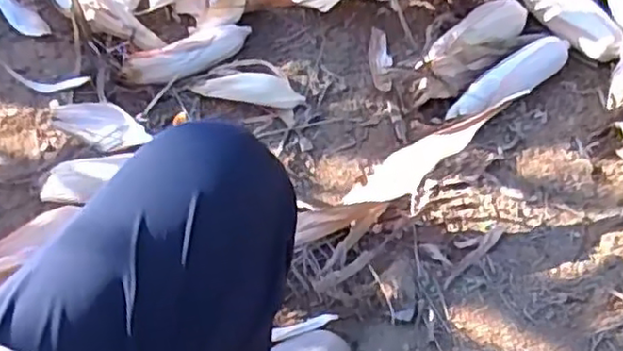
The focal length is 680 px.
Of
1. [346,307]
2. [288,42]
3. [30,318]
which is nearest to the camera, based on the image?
[30,318]

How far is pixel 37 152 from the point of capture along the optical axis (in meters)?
1.117

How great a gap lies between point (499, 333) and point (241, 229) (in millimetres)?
481

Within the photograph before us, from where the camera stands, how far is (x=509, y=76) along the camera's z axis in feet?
3.203

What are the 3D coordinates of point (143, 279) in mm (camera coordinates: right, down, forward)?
(-105, 66, 425)

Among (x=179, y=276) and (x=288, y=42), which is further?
(x=288, y=42)

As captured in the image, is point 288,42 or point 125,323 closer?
point 125,323

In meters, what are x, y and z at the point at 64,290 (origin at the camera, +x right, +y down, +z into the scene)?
(-0.155, 0.072, 0.426)

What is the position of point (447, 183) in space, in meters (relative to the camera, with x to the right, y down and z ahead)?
(0.188, 0.012, 0.948)

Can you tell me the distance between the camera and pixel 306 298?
34.38 inches

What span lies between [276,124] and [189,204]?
60.9cm

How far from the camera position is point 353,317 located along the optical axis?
84.4 cm

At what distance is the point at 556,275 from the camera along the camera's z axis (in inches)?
33.32

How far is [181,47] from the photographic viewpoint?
1.116 meters

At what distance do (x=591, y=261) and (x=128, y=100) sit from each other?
2.425 ft

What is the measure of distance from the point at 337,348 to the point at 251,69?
1.609 ft

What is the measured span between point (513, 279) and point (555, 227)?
3.83 inches

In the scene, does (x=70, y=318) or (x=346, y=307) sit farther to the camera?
(x=346, y=307)

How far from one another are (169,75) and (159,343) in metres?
0.736

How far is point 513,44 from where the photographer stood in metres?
1.018

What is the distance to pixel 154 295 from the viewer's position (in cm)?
42.6

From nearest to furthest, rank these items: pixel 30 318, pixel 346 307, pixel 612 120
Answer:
pixel 30 318, pixel 346 307, pixel 612 120

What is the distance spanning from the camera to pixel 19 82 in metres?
1.190
